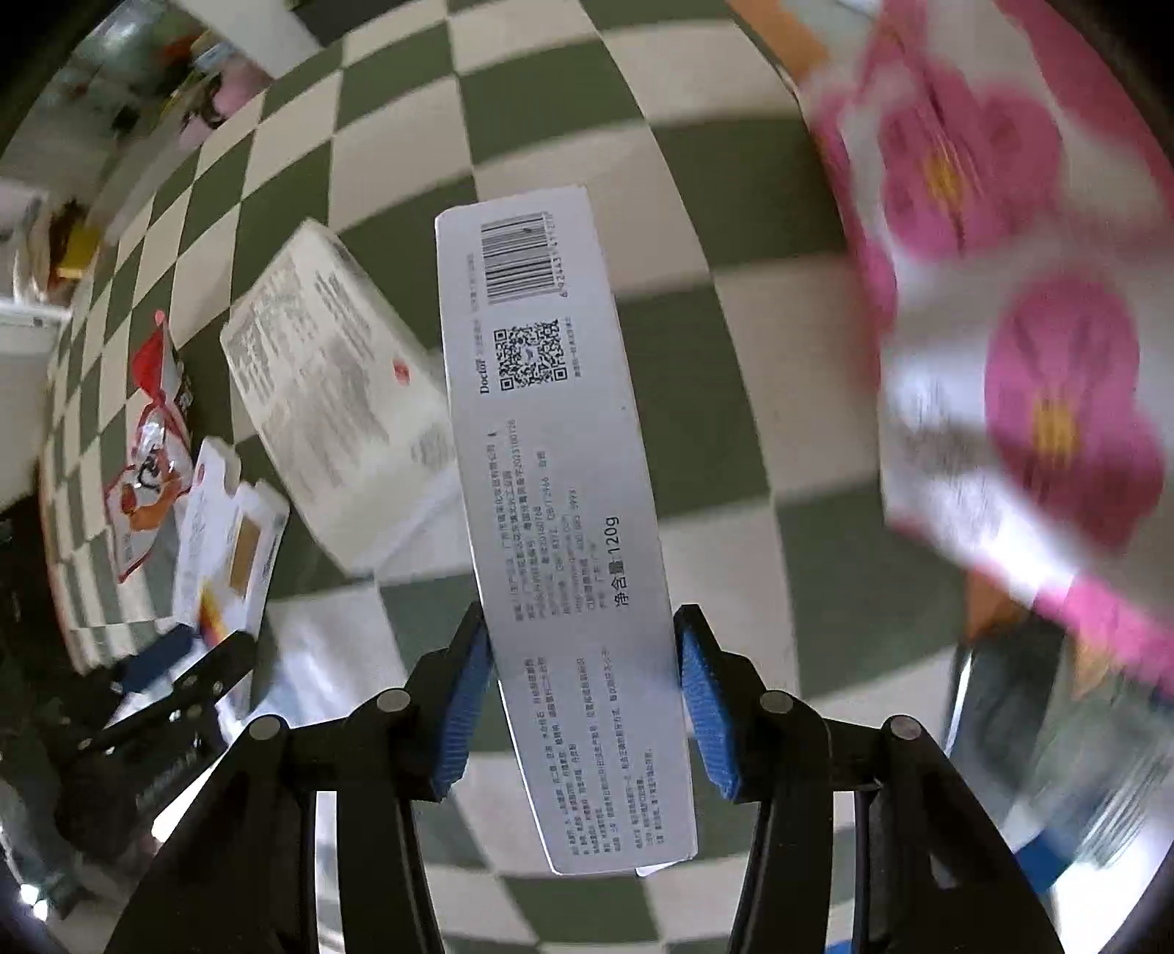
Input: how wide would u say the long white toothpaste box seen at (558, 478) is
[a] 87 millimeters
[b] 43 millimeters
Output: b
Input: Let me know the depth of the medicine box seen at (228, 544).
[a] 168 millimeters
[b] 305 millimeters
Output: a
